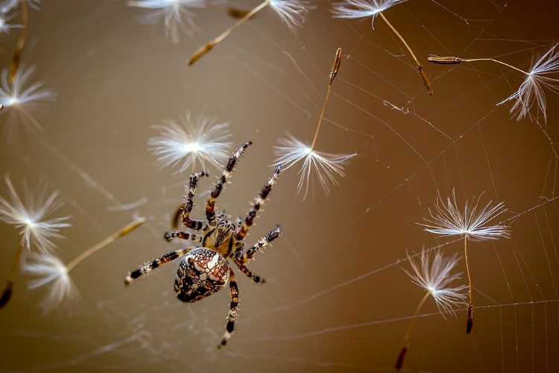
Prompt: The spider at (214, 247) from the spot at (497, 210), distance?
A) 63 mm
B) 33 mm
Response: B) 33 mm

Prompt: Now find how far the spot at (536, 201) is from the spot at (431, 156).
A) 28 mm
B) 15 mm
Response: B) 15 mm

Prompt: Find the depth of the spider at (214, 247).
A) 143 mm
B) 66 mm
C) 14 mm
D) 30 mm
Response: B) 66 mm

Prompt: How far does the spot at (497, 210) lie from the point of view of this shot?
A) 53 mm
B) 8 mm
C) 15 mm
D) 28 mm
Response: A) 53 mm

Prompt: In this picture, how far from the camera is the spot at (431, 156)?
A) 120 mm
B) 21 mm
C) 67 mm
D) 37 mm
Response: C) 67 mm

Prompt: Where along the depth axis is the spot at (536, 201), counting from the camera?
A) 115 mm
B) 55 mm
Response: B) 55 mm

